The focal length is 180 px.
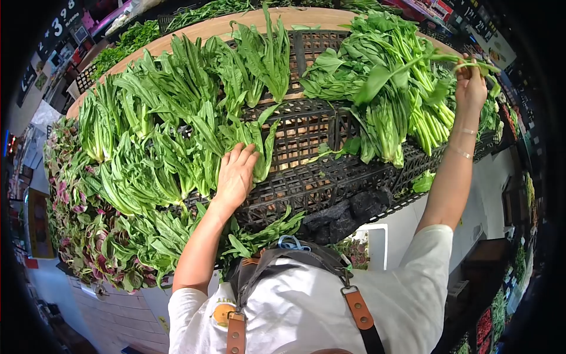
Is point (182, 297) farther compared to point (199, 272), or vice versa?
point (199, 272)

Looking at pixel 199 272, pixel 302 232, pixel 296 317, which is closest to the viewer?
pixel 296 317

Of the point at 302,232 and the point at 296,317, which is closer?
the point at 296,317

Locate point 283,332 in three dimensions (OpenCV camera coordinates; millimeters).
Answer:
(4, 169, 152)

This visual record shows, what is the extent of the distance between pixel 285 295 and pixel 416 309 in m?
0.178

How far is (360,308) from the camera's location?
0.555 feet

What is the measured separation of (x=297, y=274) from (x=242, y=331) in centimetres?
11.7

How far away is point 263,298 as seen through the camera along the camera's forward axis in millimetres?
219

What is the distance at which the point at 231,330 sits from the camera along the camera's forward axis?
16.0 centimetres

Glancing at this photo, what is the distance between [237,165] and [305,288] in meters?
0.259

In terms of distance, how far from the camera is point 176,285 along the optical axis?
26.9cm

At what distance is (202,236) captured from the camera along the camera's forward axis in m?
0.309

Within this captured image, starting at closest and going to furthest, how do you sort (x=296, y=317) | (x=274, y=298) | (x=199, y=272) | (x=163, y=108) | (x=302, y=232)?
(x=296, y=317) → (x=274, y=298) → (x=199, y=272) → (x=163, y=108) → (x=302, y=232)

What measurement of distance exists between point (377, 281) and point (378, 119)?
1.124 feet

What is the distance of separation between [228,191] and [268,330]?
0.257 metres

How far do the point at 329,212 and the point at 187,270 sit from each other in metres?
0.375

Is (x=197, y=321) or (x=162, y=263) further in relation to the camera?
(x=162, y=263)

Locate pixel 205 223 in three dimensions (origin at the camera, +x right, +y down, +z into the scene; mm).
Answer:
(-144, 80, 322)

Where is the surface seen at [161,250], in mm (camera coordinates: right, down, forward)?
(-277, 160, 334)

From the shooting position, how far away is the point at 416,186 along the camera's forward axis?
1.746 ft

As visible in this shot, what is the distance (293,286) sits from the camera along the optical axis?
0.750 feet

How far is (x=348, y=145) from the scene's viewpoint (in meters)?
0.506

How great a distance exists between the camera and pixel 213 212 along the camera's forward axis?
0.330 meters
